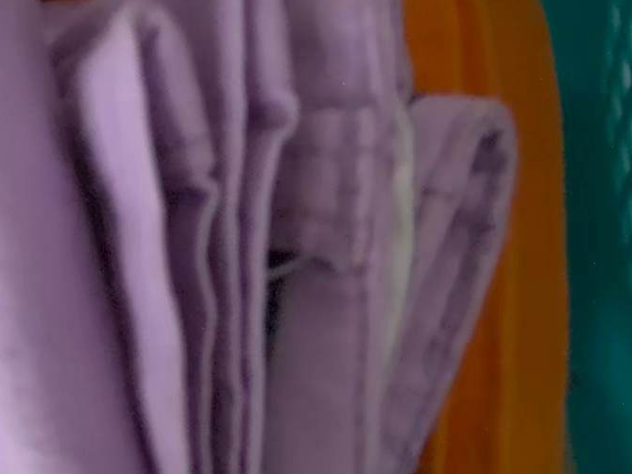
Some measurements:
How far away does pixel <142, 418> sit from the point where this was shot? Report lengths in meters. The camera is 0.069 m from pixel <142, 418>.
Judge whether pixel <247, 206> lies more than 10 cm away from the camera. no
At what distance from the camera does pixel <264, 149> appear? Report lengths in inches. The depth is 2.8 in.
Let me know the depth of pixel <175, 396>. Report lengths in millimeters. Around 66 mm.
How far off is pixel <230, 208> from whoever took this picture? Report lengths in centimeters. Its depth is about 6.9 cm.
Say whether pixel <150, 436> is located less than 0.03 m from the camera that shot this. no
